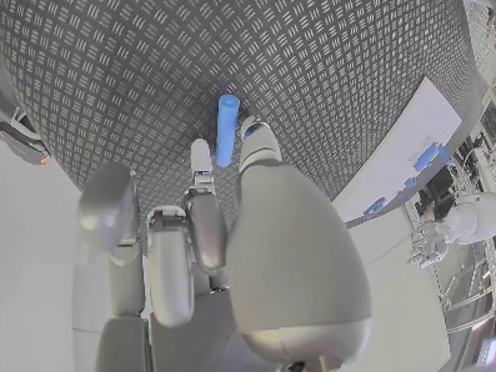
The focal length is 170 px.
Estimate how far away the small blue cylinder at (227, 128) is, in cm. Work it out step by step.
True size ≈ 5.1 cm
Edge pixels: (225, 166), (229, 94)
Size in the image = √((229 - 225)² + (166 - 94)²) = 72 px
Depth = focal length × true size / size in the image = 170 × 5.1 / 72 = 12.0 cm
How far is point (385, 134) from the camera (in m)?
0.180
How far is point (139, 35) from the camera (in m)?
0.069
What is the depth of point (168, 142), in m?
0.131
